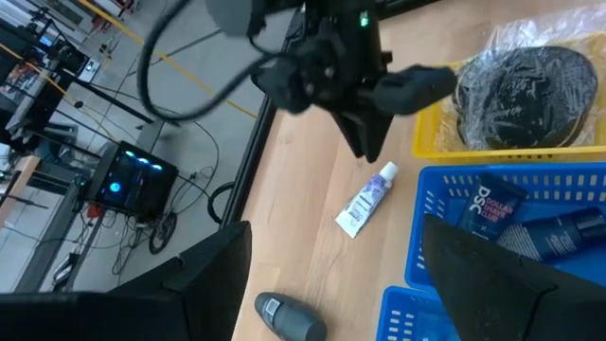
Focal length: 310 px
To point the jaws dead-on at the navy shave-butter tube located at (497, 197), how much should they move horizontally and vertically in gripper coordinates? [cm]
right 15.5cm / down 5.4cm

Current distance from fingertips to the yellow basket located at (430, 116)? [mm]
267mm

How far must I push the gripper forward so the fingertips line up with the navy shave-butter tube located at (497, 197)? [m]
0.144m

